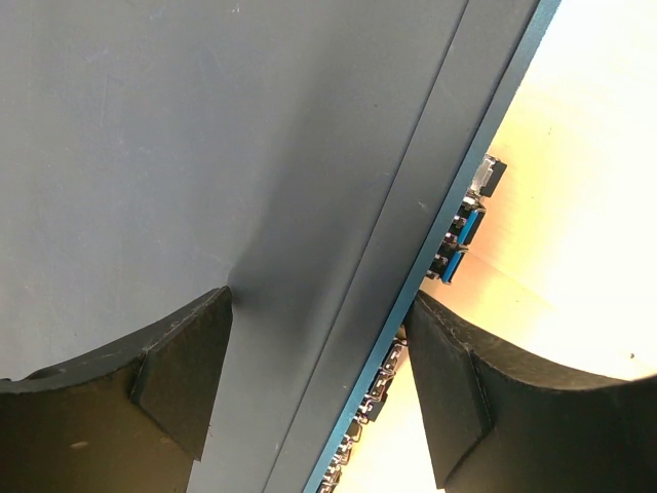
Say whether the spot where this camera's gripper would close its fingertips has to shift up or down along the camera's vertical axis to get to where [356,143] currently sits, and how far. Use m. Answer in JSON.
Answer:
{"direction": "up", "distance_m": 0.048}

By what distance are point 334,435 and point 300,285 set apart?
0.065m

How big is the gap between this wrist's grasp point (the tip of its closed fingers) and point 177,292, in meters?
0.056

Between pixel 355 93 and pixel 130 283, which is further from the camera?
pixel 130 283

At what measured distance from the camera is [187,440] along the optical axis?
0.342ft

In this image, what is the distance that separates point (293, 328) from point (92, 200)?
100mm

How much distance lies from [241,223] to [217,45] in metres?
0.057

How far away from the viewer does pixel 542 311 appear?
150 mm

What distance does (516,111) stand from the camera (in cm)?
13.6

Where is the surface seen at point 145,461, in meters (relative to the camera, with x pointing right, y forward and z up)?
(-0.038, 0.081, -0.043)

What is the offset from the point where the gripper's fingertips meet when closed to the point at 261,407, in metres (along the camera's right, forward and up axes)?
(-0.023, 0.016, -0.048)

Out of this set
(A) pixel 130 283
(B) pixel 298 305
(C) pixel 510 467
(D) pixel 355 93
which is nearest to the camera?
(C) pixel 510 467

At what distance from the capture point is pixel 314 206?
0.420ft

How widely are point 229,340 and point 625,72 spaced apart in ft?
0.533

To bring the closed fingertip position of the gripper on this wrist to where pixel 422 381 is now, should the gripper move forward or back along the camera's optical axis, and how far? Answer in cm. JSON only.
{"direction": "back", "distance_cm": 2.8}

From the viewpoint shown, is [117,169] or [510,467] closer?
[510,467]

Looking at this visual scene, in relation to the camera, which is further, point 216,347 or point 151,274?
point 151,274

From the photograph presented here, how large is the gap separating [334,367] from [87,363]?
0.083 meters

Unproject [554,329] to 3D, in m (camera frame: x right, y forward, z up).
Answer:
(0.084, 0.149, -0.029)

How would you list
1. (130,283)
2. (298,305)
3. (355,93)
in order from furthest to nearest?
1. (130,283)
2. (298,305)
3. (355,93)

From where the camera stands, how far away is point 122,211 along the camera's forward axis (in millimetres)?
160

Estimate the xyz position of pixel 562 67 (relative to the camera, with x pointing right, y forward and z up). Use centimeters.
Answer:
(7.4, 12.7, 5.9)

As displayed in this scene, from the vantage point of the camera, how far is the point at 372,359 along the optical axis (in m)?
0.137

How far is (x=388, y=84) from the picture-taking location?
11.0cm

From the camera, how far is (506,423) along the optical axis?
2.54 inches

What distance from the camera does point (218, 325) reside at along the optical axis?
0.133 metres

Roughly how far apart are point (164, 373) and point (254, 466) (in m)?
0.112
